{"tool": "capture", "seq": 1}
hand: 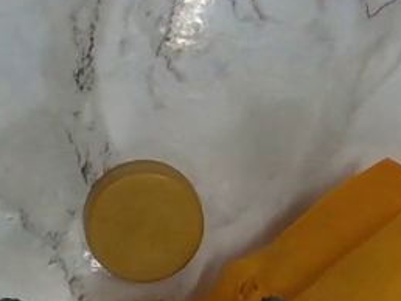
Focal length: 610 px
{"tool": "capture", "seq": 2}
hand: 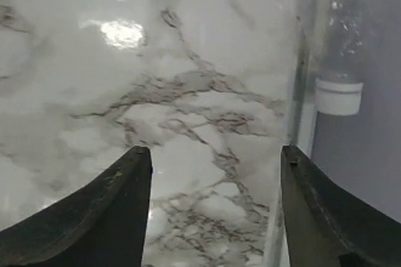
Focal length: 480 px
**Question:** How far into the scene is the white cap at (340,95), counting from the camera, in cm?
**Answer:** 31.1 centimetres.

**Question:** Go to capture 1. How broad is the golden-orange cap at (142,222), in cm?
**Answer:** 3.9 centimetres.

